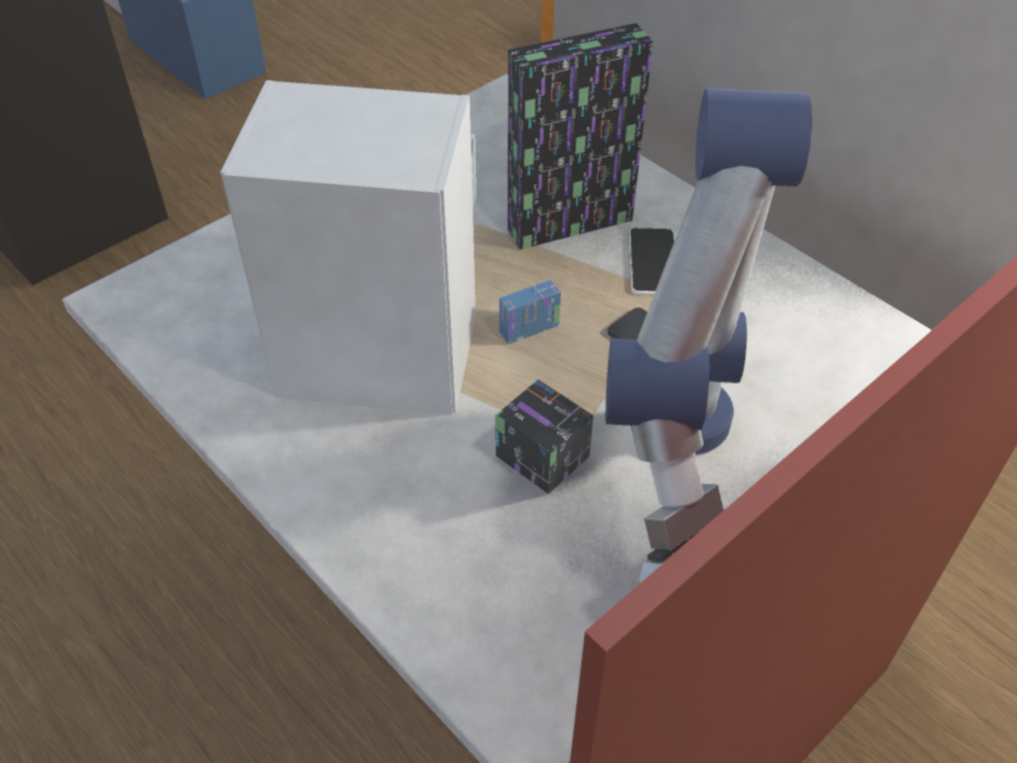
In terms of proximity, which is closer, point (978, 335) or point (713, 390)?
point (978, 335)

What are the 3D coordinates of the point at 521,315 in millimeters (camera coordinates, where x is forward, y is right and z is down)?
(1448, 18, -90)

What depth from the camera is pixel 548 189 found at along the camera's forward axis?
1.544m

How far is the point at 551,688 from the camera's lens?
113.8 centimetres

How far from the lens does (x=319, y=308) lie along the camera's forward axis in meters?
1.275

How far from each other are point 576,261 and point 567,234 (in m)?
0.056

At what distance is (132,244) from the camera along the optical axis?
2.832m

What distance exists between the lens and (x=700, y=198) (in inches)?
39.36

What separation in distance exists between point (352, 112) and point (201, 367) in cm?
44.1

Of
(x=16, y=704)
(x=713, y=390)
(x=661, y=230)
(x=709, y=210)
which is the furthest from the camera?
(x=16, y=704)

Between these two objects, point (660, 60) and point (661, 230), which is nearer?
point (661, 230)

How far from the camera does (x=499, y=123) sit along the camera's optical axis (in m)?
1.830

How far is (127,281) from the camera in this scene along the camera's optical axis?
156.2 centimetres

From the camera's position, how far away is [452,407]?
1.388m

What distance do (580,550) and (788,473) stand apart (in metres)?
0.501

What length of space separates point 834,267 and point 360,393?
33.29 inches

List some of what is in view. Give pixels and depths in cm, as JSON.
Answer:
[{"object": "phone", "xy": [649, 257], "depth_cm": 158.7}]

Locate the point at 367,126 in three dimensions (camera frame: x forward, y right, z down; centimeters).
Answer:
(120.0, -15.9, -28.8)
